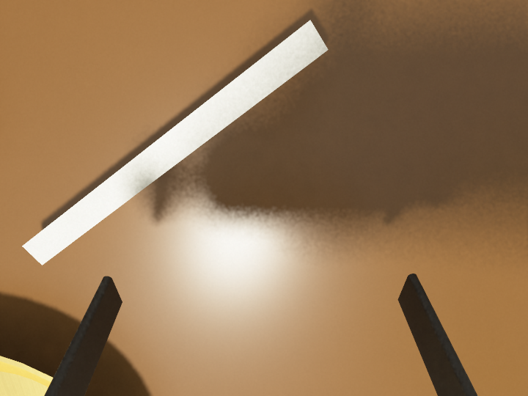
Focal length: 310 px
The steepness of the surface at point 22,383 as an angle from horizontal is 0 degrees.
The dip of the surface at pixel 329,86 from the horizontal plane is 0 degrees.
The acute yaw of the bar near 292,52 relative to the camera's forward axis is 52 degrees.
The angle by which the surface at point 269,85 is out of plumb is 90 degrees.
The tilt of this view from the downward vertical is 18 degrees.
